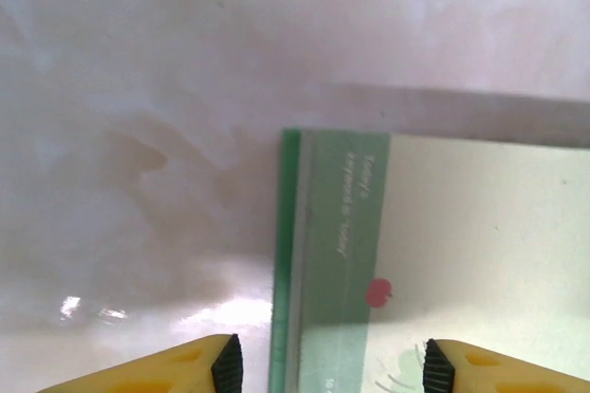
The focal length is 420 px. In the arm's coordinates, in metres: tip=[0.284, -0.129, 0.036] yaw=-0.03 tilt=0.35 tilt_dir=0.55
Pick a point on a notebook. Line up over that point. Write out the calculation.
Notebook: pixel (476, 266)
Going straight down, the gripper lands at: (326, 341)
Gap right in the picture: about 0.039 m
Gap up in the picture: about 0.015 m
Picture right, in the arm's axes = (cos(yaw), sin(yaw)) = (cos(-0.03), sin(-0.03)) = (1.000, -0.030)
Picture up, in the arm's axes = (-sin(yaw), cos(yaw)) = (0.030, 1.000)
Move = gap right * picture right + gap up * picture up = 0.039 * (1.000, -0.030) + 0.015 * (0.030, 1.000) = (0.039, 0.014) m
Goal = tip + move = (0.284, -0.129) + (0.039, 0.014) = (0.323, -0.115) m
Distance to move = sqrt(0.039^2 + 0.014^2) = 0.041 m
Lined up before the move (within 0.02 m)? 0.041 >= 0.02, so no
